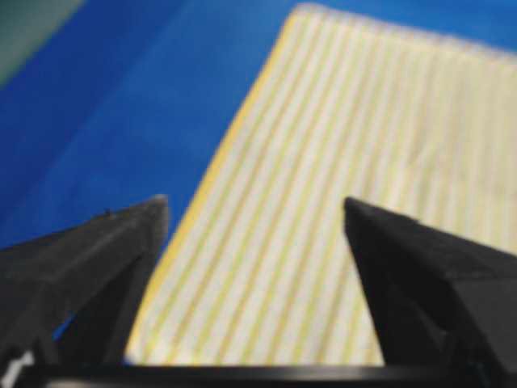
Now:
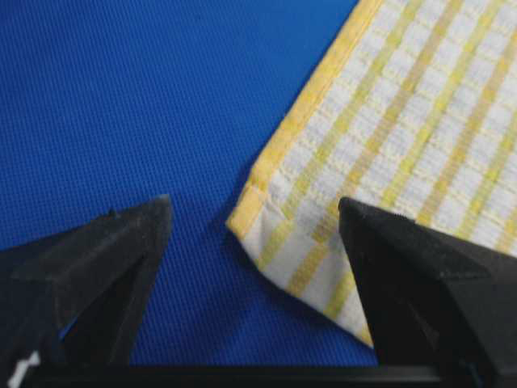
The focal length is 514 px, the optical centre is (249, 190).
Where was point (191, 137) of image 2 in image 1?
hidden
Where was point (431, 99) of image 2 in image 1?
[224, 256]
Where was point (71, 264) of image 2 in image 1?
on the gripper
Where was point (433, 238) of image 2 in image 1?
on the gripper
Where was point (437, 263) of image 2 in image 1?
on the gripper
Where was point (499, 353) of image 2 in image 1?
on the gripper
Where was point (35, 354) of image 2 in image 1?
on the gripper
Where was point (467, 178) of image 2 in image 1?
[247, 295]
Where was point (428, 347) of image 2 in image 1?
on the gripper
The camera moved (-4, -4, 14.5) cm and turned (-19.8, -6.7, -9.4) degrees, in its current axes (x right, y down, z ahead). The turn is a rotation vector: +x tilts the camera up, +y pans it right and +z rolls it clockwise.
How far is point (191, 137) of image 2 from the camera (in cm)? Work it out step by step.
In image 1: hidden, so can't triangulate
Depth by eye: about 18.0 cm
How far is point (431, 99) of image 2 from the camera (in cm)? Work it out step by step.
In image 1: (224, 256)
Lens distortion: small
With the camera's turn undone = (224, 256) rotated by (19.8, 6.7, 9.4) degrees = (289, 77)
Disparity in x = 289 - 431 = -142 px
Pixels from centre = 289 - 249 = 40 px
Depth = (focal length * move right - pixels from centre * move ahead) / disparity = (514 * (-4) - 40 * 14.5) / (-142) = (-2056 - 580) / (-142) = -2636 / (-142) = 18.6 cm
